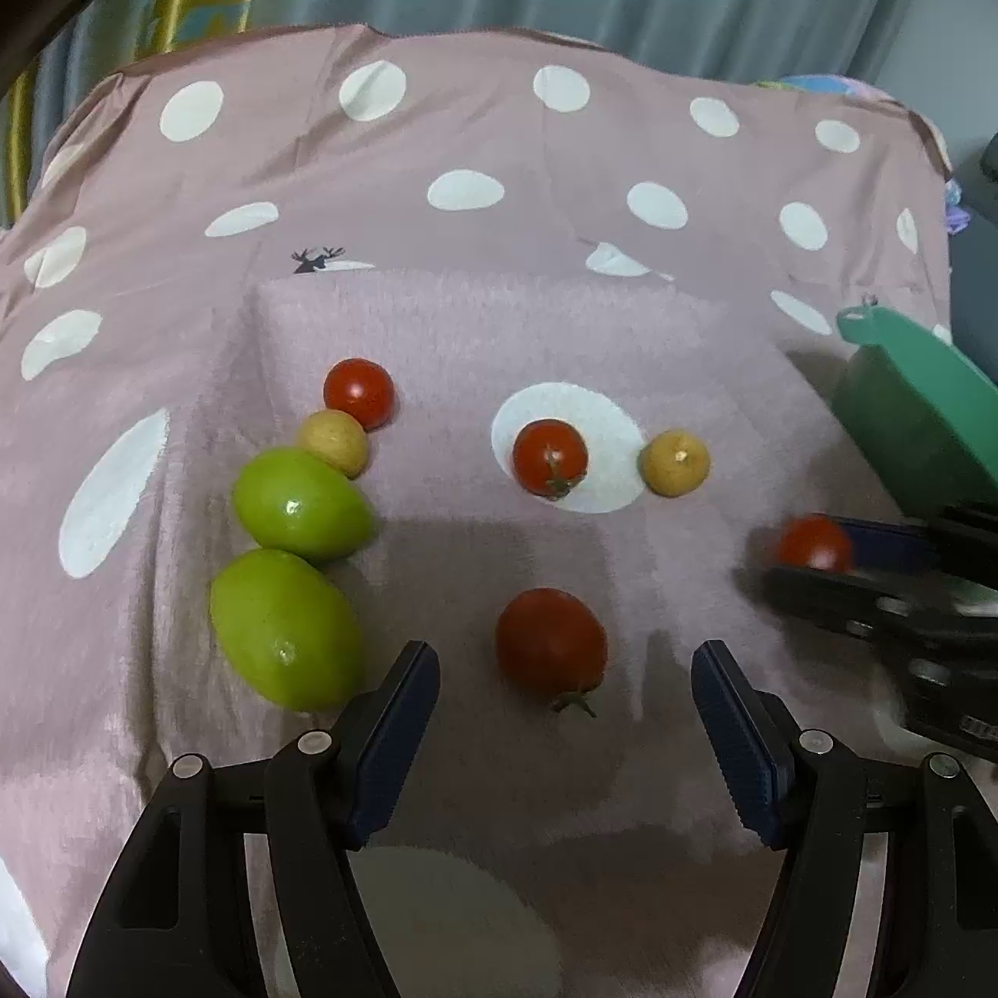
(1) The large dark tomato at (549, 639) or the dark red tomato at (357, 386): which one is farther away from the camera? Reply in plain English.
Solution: The dark red tomato.
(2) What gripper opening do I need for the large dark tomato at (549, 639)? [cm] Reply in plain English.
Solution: Something like 3.0 cm.
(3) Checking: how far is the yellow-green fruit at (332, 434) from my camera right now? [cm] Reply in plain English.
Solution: Estimated at 14.3 cm.
